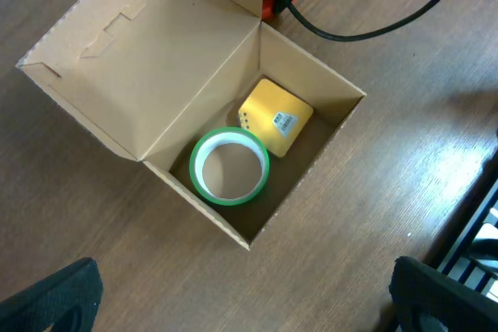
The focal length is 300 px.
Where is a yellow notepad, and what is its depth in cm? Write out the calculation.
Position in the image: (274, 113)
Endpoints: (247, 99), (298, 134)
Apparent span = sqrt((298 - 247)^2 + (134 - 99)^2) = 62 px
Real span ≈ 7.9 cm
Distance = focal length * real span / apparent span = 300 * 7.9 / 62 = 38.2 cm
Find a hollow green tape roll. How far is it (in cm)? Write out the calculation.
Position in the image: (227, 135)
Endpoints: (190, 166), (268, 166)
Apparent span = 268 - 190 = 78 px
Real span ≈ 8.9 cm
Distance = focal length * real span / apparent span = 300 * 8.9 / 78 = 34.2 cm
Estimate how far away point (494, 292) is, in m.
0.35
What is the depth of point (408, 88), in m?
0.40
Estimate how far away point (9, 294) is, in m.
0.36
